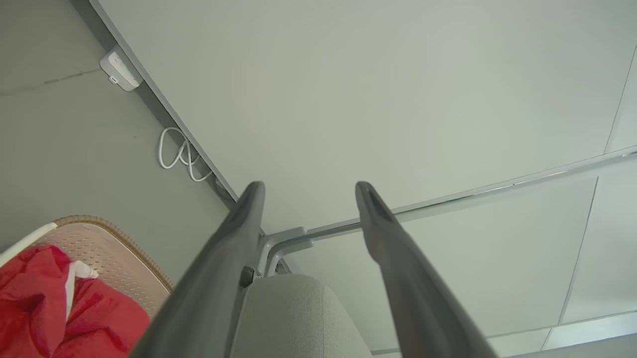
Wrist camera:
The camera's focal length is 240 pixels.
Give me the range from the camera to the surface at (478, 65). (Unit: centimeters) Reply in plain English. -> About 59.5cm from the camera.
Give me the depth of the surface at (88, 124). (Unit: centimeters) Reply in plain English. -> Estimated at 51.3cm.
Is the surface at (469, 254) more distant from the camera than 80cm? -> yes
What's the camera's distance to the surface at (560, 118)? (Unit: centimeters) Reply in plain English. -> Approximately 66.6cm.
